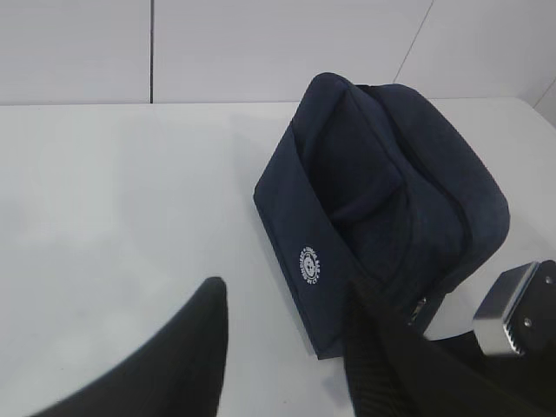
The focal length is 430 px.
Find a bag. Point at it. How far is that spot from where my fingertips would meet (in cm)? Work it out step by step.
Where the fingertips would meet: pixel (285, 307), depth ≈ 12.0 cm
Bag: pixel (373, 193), depth ≈ 33.2 cm
Forward = object depth - fingertip depth = 33.2 - 12.0 = 21.2 cm
Right of the fingertips ≈ 7.2 cm
Down from the fingertips ≈ -3.3 cm
Total distance = √(forward² + right² + down²) = √(21.2² + 7.2² + (-3.3)²) = 22.6 cm
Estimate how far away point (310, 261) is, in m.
0.39
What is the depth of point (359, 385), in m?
0.10
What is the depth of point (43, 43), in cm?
47.9
